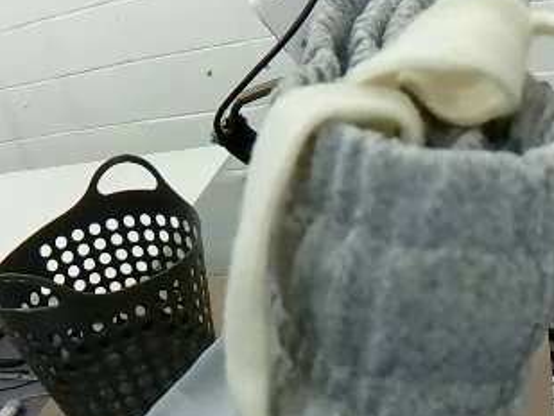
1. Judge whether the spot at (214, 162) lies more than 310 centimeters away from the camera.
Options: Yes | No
No
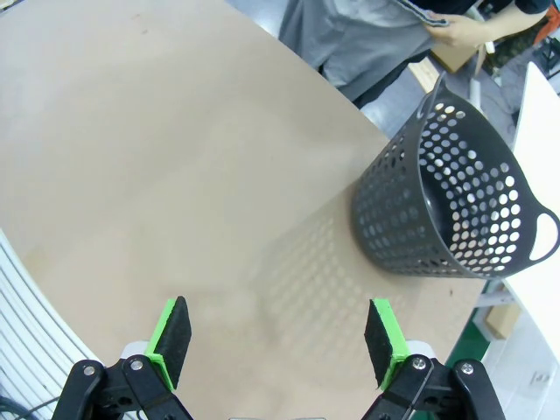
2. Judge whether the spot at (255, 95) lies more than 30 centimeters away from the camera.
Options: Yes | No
Yes
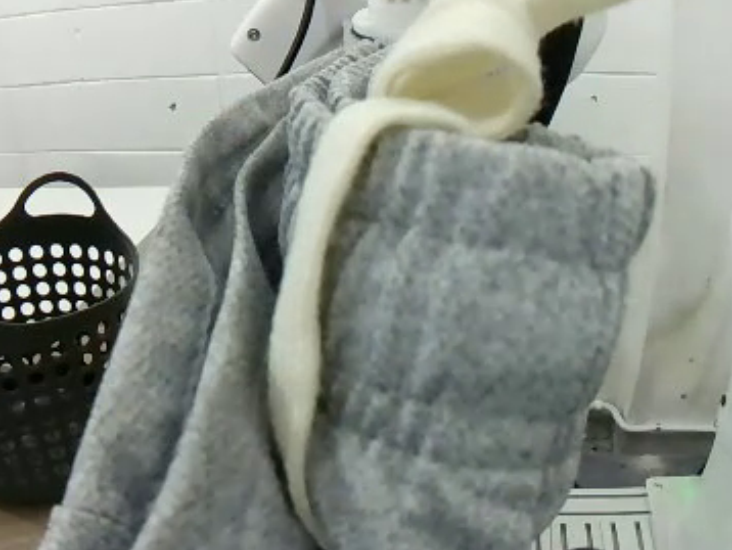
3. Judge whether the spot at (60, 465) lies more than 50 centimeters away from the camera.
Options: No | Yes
Yes
